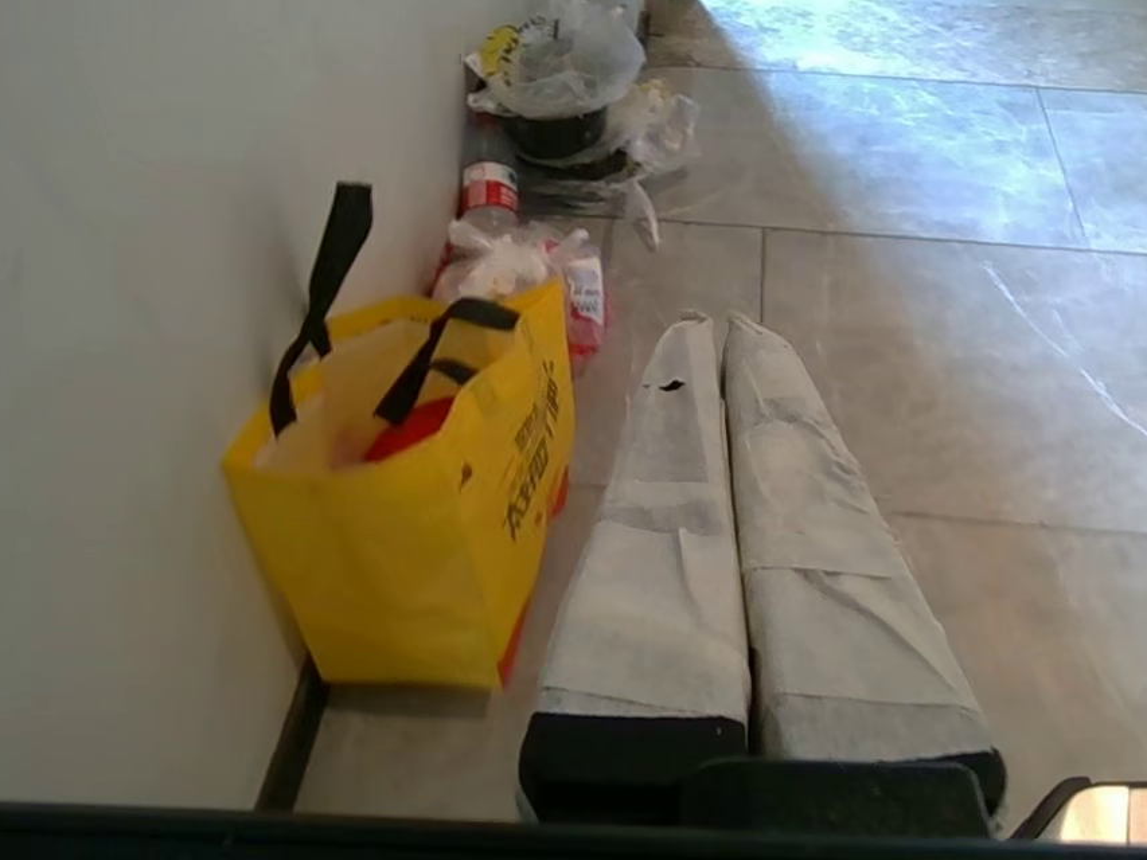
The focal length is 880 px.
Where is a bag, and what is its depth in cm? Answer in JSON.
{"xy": [397, 542], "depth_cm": 58.6}
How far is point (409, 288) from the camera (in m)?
0.912
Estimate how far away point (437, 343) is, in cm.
70.9
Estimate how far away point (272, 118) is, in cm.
59.8
